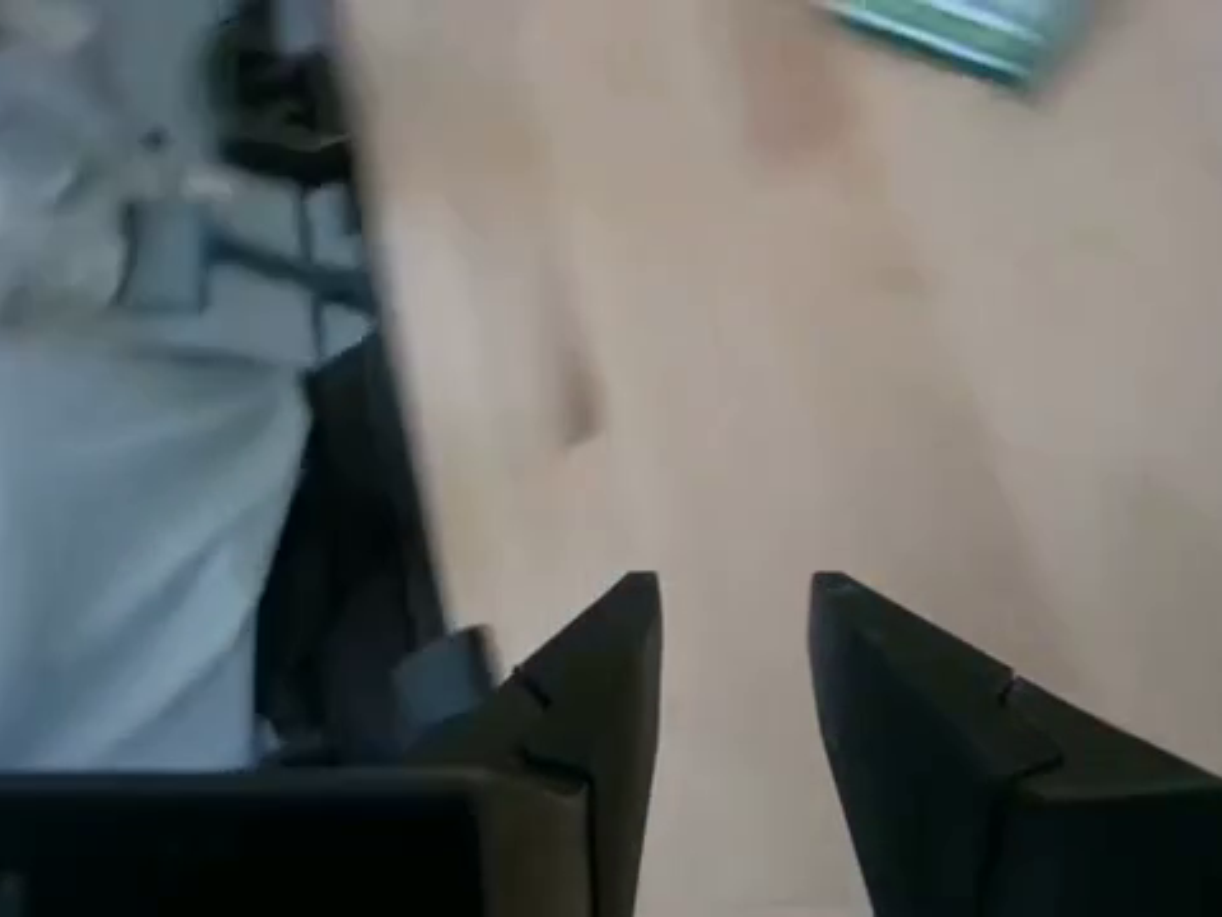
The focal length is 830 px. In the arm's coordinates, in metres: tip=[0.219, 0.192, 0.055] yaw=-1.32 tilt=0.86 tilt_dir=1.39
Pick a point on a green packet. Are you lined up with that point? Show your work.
Green packet: at (999, 39)
Where the gripper would land if lowered vertically: (963, 554)
Offset right in the picture ~ 0.008 m
Offset up in the picture ~ 0.092 m
Picture right, in the arm's axes = (cos(yaw), sin(yaw)) = (cos(-1.32), sin(-1.32)) = (0.248, -0.969)
Picture up, in the arm's axes = (-sin(yaw), cos(yaw)) = (0.969, 0.248)
Move = offset right * picture right + offset up * picture up = 0.008 * (0.248, -0.969) + 0.092 * (0.969, 0.248) = (0.091, 0.015) m
Goal = tip + move = (0.219, 0.192) + (0.091, 0.015) = (0.310, 0.207) m
Distance to move = sqrt(0.091**2 + 0.015**2) = 0.092 m
Lined up (within 0.02 m)? 0.092 >= 0.02, so no
